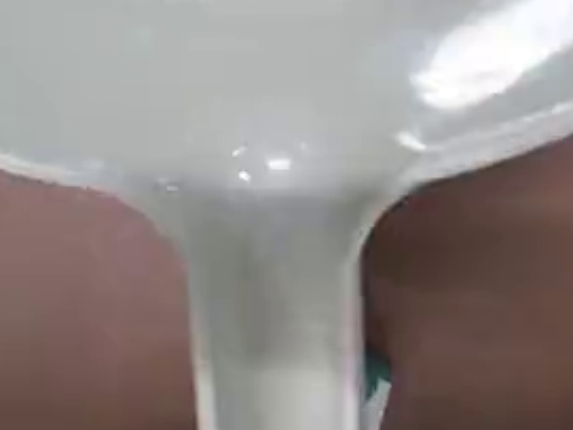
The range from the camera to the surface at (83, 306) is 9.1 inches.
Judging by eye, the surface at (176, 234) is 6.7 inches from the camera.
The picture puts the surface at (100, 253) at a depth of 8.7 inches.
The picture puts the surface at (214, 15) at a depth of 7.0 inches.
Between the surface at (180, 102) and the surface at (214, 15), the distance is 0.9 inches.
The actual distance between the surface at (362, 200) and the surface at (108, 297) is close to 3.7 inches.
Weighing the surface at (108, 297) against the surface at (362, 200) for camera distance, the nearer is the surface at (362, 200).
